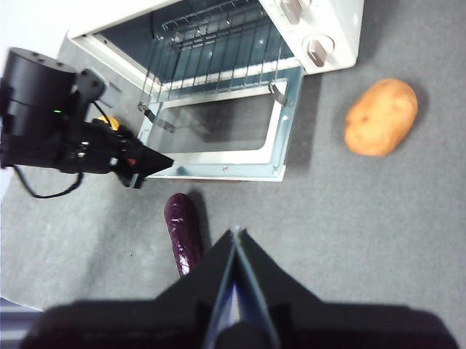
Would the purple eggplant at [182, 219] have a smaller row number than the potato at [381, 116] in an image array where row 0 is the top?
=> no
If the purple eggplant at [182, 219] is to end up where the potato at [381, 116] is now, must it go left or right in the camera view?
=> right
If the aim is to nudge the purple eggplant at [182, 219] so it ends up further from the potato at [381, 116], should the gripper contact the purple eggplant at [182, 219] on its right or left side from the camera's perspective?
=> right
